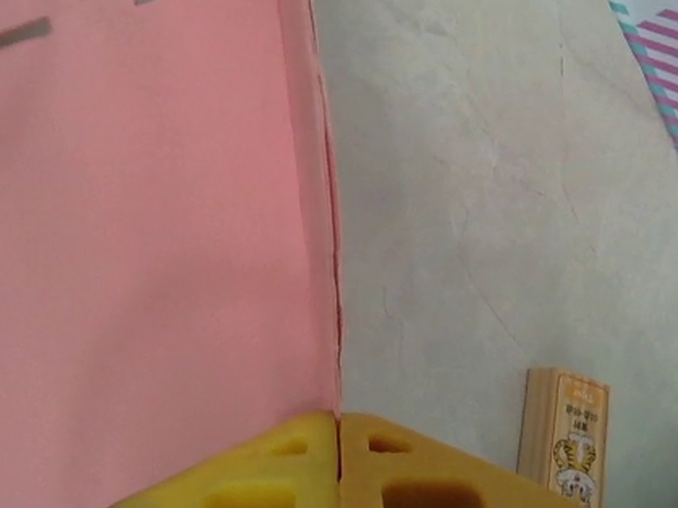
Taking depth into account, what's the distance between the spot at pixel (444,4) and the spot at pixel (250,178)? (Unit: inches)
5.9 in

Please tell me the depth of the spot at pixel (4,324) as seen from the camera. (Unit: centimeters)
16.0 cm

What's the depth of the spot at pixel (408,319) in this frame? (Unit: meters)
0.228 m

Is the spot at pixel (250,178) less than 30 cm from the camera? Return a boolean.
true

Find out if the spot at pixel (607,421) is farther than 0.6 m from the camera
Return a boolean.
false

